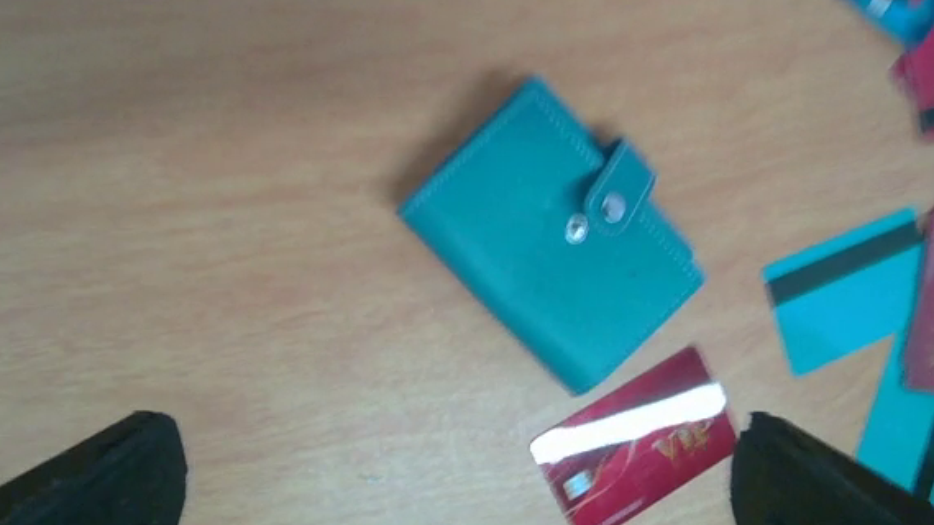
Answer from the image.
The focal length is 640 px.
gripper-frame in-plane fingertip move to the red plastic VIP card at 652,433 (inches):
right 3.3, then down 5.2
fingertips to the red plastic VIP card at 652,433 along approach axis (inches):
5.5
